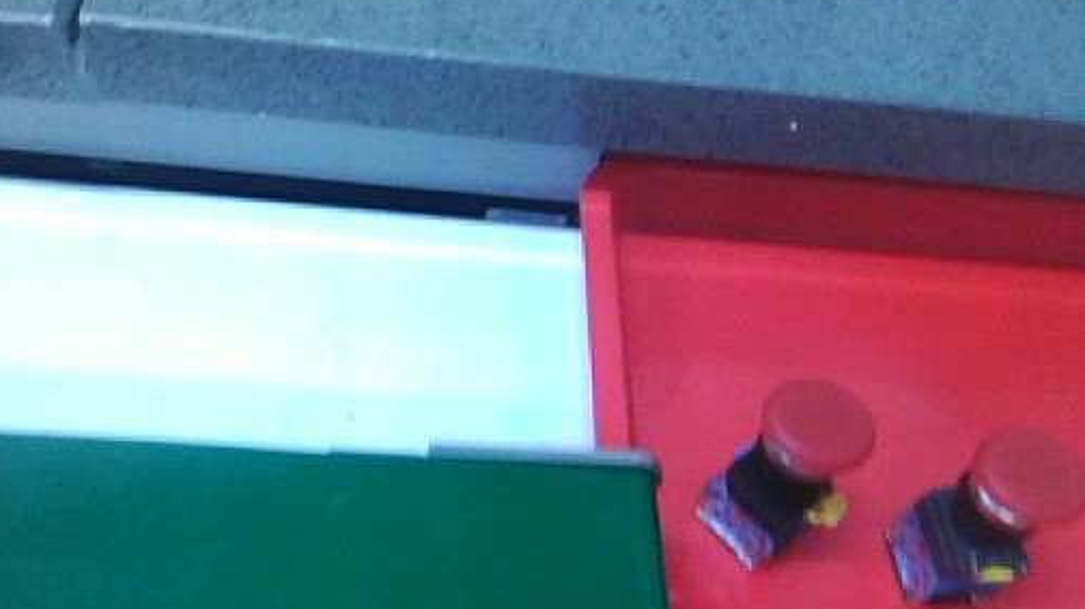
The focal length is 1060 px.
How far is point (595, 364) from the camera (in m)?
0.420
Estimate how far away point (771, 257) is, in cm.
49.7
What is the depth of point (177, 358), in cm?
44.1
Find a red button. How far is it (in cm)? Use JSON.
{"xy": [819, 427], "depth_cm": 35.7}
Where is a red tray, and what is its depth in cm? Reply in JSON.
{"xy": [956, 304], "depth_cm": 49.3}
